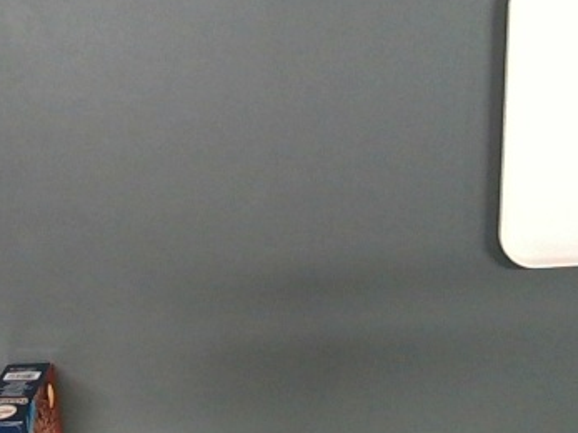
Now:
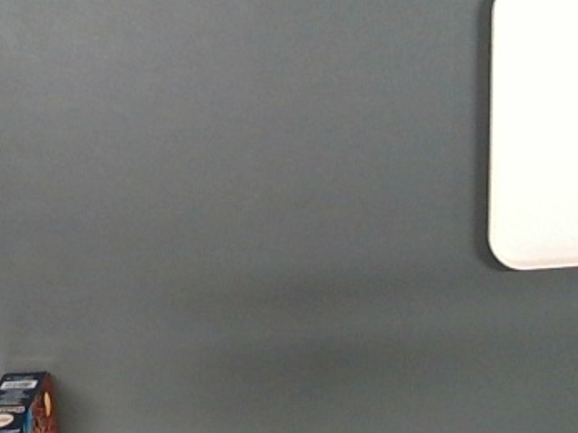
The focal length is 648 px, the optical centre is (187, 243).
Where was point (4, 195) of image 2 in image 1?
[9, 185]
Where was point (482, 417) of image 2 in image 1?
[488, 415]
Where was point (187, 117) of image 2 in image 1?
[196, 108]
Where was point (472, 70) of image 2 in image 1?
[486, 65]
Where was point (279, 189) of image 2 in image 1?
[287, 182]
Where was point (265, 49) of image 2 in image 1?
[276, 40]
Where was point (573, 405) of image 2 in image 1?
out of view
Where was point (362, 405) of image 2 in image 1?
[367, 401]
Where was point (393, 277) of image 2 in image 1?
[402, 273]
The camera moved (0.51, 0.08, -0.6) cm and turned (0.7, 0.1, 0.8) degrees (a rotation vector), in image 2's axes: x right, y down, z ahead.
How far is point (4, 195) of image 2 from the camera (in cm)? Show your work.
Same point in image 1: (9, 185)
Lens distortion: small
Without the rotation = (9, 185) rotated by (-0.7, -0.1, -0.8) degrees = (7, 195)
Parallax in x = 7 − 4 = 3 px, too small to triangulate
Depth ≈ 56.3 cm
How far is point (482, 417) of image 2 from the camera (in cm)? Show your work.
Same point in image 1: (488, 415)
Lens distortion: small
Without the rotation = (488, 415) rotated by (-0.7, -0.1, -0.8) degrees = (490, 419)
Parallax in x = 490 − 482 = 8 px, too small to triangulate
Depth ≈ 61.4 cm
